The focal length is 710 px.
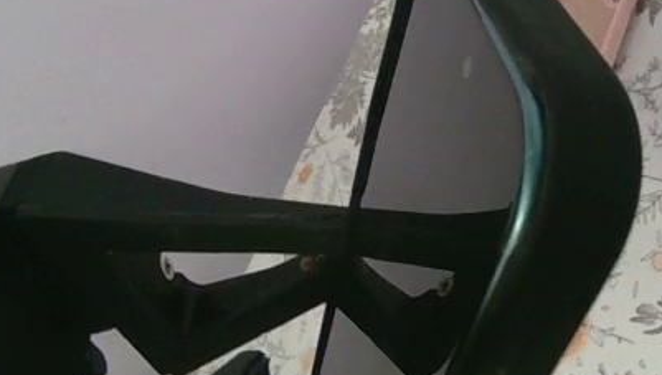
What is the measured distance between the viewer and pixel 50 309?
0.180m

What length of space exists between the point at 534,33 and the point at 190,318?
5.68 inches

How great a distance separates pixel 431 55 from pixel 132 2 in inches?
24.16

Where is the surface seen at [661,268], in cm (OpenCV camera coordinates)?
(15.8, 4.0, 32.0)

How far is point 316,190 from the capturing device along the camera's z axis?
2.132ft

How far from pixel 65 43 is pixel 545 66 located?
2.148 feet

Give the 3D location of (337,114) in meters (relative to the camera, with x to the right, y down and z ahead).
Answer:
(0.008, -0.067, 0.666)

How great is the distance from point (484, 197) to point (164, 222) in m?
0.100

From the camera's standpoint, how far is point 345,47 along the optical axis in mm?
755

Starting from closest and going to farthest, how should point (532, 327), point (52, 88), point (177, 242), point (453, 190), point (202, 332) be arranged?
point (532, 327) → point (453, 190) → point (177, 242) → point (202, 332) → point (52, 88)

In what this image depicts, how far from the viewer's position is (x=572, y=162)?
6.3cm

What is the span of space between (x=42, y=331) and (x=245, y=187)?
0.582 metres

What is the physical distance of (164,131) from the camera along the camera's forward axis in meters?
0.713

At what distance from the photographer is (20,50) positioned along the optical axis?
652 millimetres

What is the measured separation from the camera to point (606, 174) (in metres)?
0.063

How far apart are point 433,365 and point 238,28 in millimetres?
657

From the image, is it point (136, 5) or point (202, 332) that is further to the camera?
point (136, 5)

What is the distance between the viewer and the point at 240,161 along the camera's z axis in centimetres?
74.7

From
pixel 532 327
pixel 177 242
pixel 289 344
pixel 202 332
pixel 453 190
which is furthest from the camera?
pixel 289 344

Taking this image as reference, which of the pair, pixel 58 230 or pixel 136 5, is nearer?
pixel 58 230

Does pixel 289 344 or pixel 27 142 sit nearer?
pixel 289 344

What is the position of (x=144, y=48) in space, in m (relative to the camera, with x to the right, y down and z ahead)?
(-0.166, -0.128, 0.687)

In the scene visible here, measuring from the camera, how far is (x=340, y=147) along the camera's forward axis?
0.639m
